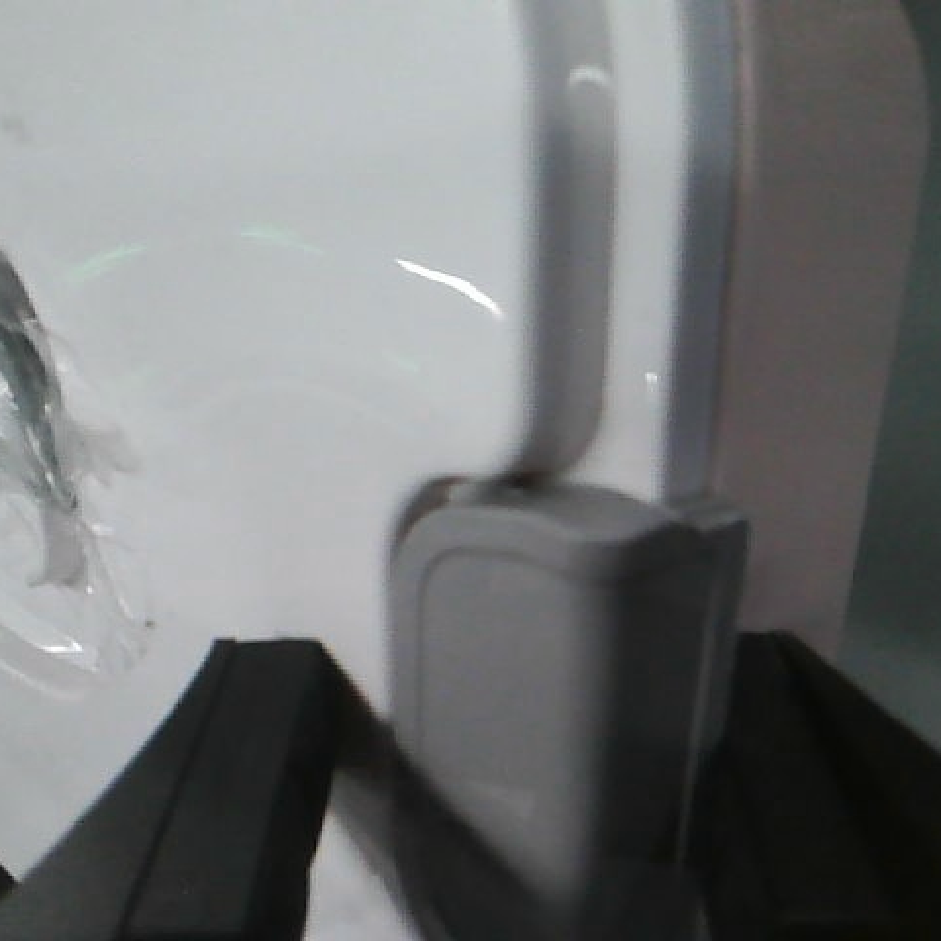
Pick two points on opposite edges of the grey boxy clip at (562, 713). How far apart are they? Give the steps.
True size ~ 3.4 cm
Opposite edges: (395, 713), (720, 713)
Size in the image = 720 - 395 = 325 px
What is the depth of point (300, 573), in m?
0.120
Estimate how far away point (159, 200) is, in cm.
11.7
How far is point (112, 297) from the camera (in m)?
0.131
